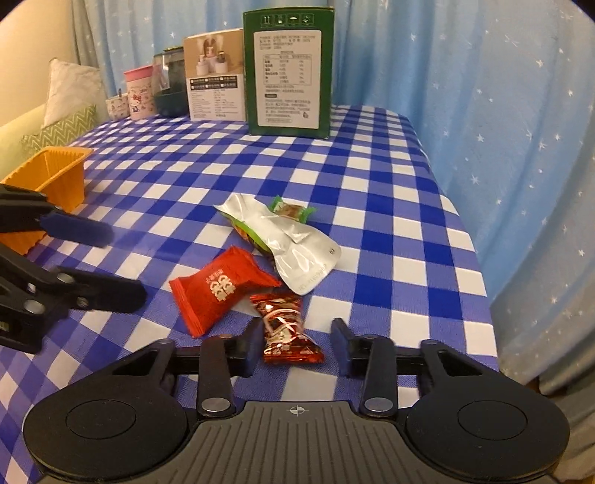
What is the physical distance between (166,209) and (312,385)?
0.23 metres

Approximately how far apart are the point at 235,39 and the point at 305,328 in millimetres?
478

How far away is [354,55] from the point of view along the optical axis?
52.1 cm

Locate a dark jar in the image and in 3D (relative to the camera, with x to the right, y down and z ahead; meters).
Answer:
(169,88), at (-0.300, -0.403, 0.522)

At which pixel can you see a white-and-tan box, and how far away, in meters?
(216,76), 0.424 meters

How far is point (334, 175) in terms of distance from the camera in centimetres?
30.8

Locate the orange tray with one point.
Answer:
[56, 175]

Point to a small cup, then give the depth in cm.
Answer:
[116,107], 56.1 cm

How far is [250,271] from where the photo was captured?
7.18 inches

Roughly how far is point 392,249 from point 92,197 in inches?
14.73

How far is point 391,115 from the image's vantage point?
0.54 metres

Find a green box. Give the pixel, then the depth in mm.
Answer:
[288, 69], 327 mm

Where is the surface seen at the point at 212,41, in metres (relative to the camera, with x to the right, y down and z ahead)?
(-0.150, -0.391, 0.374)

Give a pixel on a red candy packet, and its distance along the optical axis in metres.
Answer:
(220, 287), 0.171 metres

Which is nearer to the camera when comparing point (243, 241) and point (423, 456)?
point (423, 456)

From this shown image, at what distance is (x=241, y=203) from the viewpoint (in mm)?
235

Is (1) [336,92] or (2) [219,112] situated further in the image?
(1) [336,92]

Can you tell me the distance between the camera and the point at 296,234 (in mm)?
213

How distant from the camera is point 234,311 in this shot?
0.18 metres

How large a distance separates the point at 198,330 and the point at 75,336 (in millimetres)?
110

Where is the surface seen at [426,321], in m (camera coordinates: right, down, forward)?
(0.091, 0.044, 0.176)

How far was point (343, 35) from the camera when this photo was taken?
0.50 meters

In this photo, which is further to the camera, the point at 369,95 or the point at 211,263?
the point at 369,95
